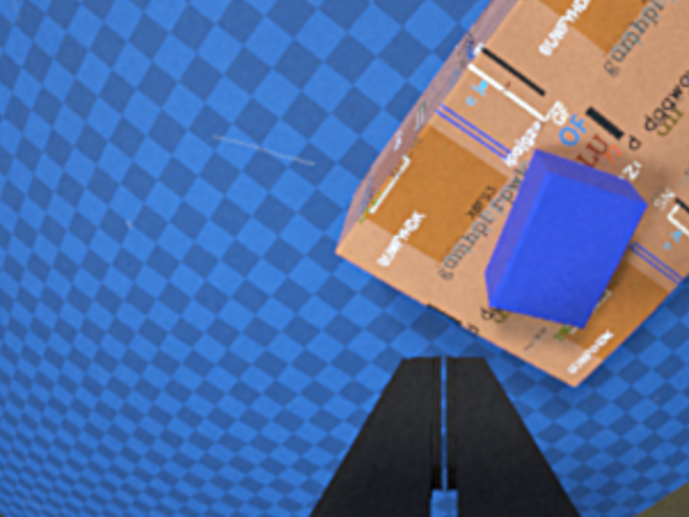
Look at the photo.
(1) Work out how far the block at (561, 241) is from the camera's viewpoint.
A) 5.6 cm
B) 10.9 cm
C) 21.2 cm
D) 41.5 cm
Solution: B
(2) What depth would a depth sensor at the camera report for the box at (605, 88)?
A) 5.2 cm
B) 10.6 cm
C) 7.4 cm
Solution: B
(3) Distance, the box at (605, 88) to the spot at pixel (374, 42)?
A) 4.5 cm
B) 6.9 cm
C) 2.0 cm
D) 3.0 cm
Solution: B
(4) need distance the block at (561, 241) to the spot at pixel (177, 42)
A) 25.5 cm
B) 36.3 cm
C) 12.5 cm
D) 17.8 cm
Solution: C
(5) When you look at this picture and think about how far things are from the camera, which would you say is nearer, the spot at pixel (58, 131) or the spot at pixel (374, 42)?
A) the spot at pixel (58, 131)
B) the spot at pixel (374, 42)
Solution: B
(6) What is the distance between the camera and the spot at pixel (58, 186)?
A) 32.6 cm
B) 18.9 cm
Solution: B
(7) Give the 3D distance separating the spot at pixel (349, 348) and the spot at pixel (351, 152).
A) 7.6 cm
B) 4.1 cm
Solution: A
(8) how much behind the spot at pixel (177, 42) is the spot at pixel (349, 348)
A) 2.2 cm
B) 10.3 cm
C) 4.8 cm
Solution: C
